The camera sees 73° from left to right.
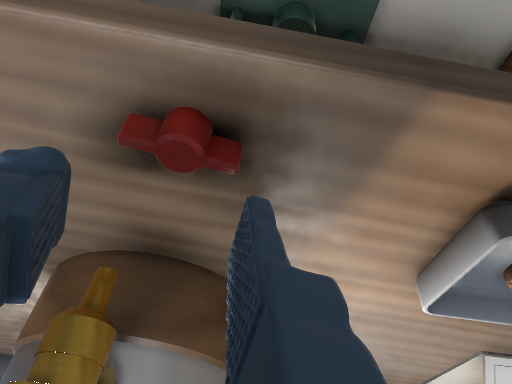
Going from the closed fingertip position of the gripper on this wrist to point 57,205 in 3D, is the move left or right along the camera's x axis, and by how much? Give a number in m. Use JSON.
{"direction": "left", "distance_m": 0.058}

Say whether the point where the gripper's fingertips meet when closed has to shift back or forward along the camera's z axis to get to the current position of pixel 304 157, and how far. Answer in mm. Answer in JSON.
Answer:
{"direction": "forward", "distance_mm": 24}

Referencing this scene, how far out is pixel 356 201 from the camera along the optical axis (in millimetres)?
188

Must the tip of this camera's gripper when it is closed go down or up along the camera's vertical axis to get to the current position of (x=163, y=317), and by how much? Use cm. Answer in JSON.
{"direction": "down", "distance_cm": 6.4}

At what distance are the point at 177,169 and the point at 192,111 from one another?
0.026m

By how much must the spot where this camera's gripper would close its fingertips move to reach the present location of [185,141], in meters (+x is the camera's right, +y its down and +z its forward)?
(-0.020, -0.036, -0.004)

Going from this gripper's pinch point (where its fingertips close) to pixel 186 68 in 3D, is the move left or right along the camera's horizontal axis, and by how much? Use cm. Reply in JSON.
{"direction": "left", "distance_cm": 1.9}

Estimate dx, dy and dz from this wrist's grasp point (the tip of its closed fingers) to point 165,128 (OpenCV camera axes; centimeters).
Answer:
(-2.9, -4.2, -0.1)

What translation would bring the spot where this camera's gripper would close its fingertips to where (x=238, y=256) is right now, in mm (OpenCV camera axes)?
(3, 7, -26)

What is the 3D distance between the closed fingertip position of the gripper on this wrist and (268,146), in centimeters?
4.5

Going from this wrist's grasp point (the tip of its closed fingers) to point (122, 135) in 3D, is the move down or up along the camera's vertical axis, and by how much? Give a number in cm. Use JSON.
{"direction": "up", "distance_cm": 3.8}

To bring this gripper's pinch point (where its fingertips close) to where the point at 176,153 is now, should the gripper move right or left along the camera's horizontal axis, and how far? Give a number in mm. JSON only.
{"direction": "left", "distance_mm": 25}

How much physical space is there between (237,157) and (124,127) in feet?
0.160

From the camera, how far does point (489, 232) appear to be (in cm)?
17.1

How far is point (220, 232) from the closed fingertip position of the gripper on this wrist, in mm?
77

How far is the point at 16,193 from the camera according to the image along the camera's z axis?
0.295 feet

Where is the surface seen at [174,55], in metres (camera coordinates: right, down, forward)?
(-0.032, -0.053, 0.135)

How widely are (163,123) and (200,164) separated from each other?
0.024 m

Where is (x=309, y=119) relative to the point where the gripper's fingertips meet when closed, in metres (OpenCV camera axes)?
(0.032, -0.047, 0.008)

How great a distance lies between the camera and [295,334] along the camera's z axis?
65mm
